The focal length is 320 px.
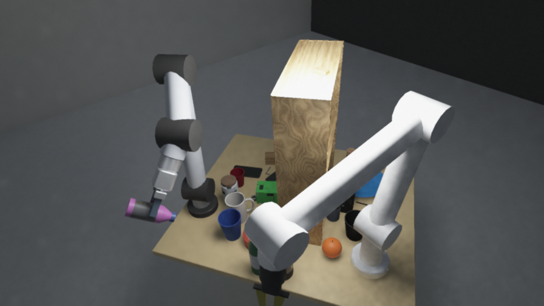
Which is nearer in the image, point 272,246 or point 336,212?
point 272,246

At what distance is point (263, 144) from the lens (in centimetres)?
171.7

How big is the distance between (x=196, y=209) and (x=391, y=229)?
2.554 feet

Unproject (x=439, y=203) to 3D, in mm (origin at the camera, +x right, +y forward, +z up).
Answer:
(1209, 2299, -362)

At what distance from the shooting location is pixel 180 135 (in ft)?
3.024

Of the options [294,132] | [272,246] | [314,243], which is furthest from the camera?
[314,243]

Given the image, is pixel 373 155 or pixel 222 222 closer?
pixel 373 155

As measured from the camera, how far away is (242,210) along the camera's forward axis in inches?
49.82

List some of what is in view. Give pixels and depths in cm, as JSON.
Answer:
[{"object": "bottle", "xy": [144, 210], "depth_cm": 94.8}, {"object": "cup", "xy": [231, 220], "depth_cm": 126.0}, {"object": "phone", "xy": [251, 171], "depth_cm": 154.1}]

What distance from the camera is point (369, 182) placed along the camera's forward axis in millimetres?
1444

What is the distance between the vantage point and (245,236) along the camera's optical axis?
119.6 cm

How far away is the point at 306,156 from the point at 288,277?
447 mm

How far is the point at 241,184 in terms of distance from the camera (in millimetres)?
1462

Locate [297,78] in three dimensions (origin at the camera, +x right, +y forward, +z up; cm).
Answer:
(7.3, 91.9, 21.5)

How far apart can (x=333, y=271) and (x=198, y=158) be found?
0.640m

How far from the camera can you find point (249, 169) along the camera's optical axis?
5.092ft

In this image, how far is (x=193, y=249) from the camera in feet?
4.001

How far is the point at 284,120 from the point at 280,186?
0.263 metres
